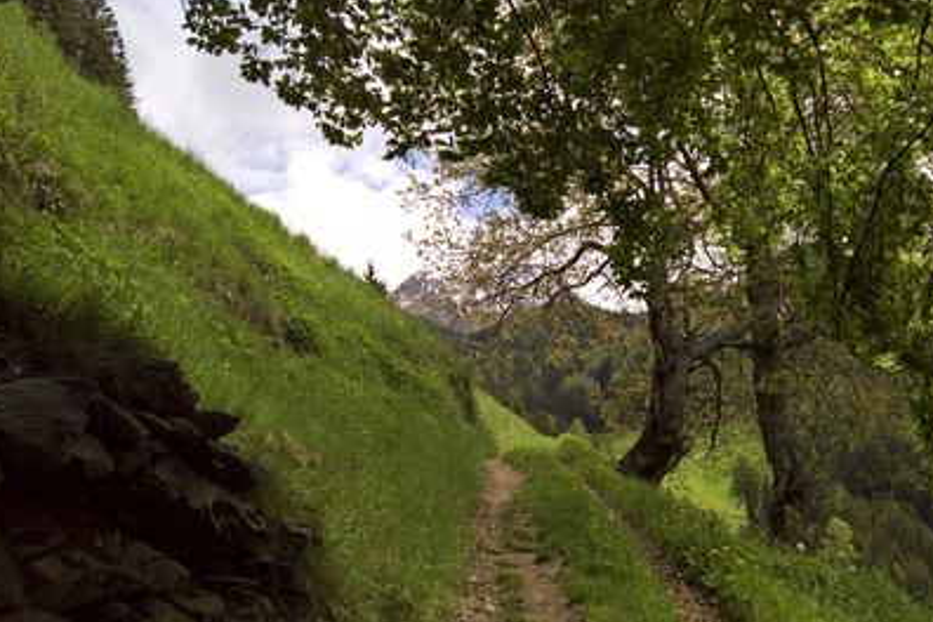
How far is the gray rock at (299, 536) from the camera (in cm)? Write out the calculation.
Opposite edges: (281, 519), (315, 547)
Actual size ≈ 35.3 cm
Apparent size = √((315 − 281)² + (547 − 519)²) = 44 px
Focal length ≈ 950 px
Depth = focal length × actual size / apparent size = 950 × 35.3 / 44 = 762.2 cm
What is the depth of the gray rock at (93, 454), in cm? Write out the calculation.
Opposite edges: (79, 439), (110, 475)
Actual size ≈ 27.6 cm
Apparent size = √((110 − 79)² + (475 − 439)²) = 48 px
Depth = focal length × actual size / apparent size = 950 × 27.6 / 48 = 546.2 cm
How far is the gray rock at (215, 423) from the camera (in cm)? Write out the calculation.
Opposite edges: (190, 416), (235, 430)
Actual size ≈ 36.8 cm
Apparent size = √((235 − 190)² + (430 − 416)²) = 47 px
Depth = focal length × actual size / apparent size = 950 × 36.8 / 47 = 743.8 cm
